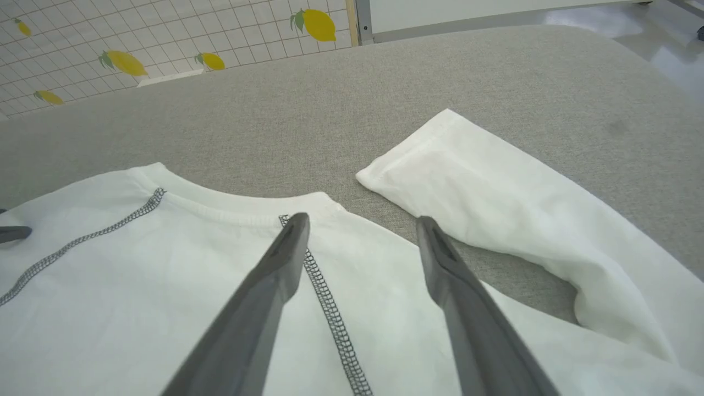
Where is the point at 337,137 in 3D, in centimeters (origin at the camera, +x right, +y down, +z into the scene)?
(-1.0, -4.8, 22.2)

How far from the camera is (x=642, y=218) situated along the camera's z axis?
15.2cm

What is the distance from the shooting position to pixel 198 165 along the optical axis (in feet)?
0.736

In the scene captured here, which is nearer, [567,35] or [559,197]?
[559,197]

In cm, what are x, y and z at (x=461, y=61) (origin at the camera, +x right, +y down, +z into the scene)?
(11.4, -14.1, 27.8)

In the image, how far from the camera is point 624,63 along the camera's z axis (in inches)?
9.93

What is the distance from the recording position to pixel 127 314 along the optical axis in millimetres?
156

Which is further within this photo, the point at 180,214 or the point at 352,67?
the point at 352,67

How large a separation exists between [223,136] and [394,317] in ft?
0.686

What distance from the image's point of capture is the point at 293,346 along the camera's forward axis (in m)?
0.134

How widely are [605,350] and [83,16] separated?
3.791 ft

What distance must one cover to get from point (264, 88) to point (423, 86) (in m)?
0.167

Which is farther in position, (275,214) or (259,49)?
(259,49)

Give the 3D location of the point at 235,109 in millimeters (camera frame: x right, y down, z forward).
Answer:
(-116, -88, 271)

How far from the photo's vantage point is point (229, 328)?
5.9 centimetres

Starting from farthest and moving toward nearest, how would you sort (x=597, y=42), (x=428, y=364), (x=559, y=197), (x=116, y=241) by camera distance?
1. (x=597, y=42)
2. (x=116, y=241)
3. (x=559, y=197)
4. (x=428, y=364)

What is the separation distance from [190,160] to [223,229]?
0.088 meters

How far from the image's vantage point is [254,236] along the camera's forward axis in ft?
0.575

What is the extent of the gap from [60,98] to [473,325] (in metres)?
1.341

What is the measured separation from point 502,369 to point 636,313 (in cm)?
11.3

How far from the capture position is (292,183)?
19.7cm

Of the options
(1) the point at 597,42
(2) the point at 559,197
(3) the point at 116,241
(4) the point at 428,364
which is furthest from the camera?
(1) the point at 597,42

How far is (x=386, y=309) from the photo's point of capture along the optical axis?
0.138 metres
